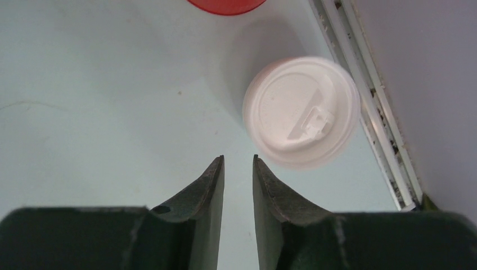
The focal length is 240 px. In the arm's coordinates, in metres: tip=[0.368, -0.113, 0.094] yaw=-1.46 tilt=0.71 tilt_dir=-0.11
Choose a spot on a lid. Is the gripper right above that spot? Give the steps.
Lid: pixel (302, 101)
Going straight down, the gripper lands at: (222, 134)
Gap right in the picture ≈ 0.064 m
Gap up in the picture ≈ 0.033 m
Picture right, in the arm's axes = (cos(yaw), sin(yaw)) = (cos(-1.46), sin(-1.46)) = (0.111, -0.994)
Picture up, in the arm's axes = (-sin(yaw), cos(yaw)) = (0.994, 0.111)
Move = gap right × picture right + gap up × picture up = 0.064 × (0.111, -0.994) + 0.033 × (0.994, 0.111) = (0.040, -0.060) m
New position = tip + move = (0.368, -0.113) + (0.040, -0.060) = (0.408, -0.173) m
Distance to move = √(0.040² + (-0.060)²) = 0.072 m
Lined up (within 0.02 m)? 0.072 ≥ 0.02, so no
